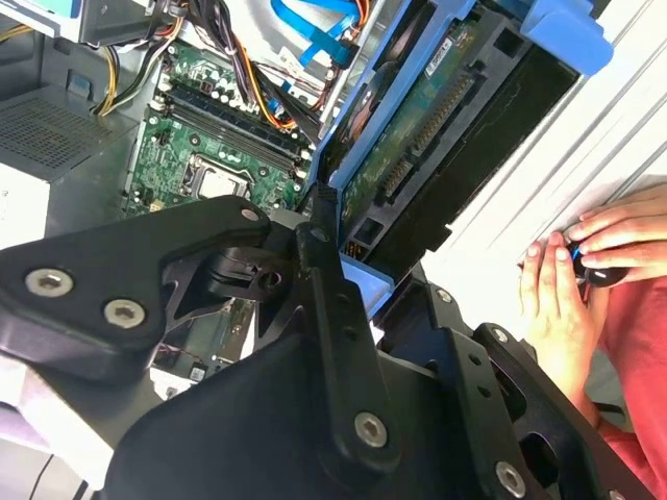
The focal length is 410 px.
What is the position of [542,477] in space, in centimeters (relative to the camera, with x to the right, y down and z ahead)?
(4.6, 5.0, 8.8)

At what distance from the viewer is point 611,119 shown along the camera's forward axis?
0.409 metres

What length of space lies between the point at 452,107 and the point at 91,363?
92mm

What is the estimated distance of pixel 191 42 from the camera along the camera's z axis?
1.255 ft

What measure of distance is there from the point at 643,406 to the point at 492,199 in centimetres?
42.2

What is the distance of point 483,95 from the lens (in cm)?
9.5

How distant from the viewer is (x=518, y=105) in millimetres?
94

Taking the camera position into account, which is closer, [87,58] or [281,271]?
[281,271]

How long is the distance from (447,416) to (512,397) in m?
0.030

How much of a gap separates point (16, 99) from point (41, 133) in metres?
0.055

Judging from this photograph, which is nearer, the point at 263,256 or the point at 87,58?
the point at 263,256

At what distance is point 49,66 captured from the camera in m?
0.399

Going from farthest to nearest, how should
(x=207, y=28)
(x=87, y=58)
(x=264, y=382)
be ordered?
(x=87, y=58) → (x=207, y=28) → (x=264, y=382)

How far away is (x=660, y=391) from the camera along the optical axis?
1.881 ft

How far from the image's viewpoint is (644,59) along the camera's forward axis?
1.243 ft

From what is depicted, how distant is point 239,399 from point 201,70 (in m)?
0.387

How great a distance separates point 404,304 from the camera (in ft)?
0.437

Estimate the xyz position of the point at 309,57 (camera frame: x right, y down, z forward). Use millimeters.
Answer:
(-19, -154, 334)

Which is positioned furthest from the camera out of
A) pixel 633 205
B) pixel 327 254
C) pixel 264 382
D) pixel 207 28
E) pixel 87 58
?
pixel 633 205

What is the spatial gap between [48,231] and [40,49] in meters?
0.192

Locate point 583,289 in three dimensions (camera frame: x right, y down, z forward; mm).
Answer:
(295, 50, 481)

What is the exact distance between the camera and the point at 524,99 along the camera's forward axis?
93mm

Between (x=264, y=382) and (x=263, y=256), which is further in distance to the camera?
(x=263, y=256)
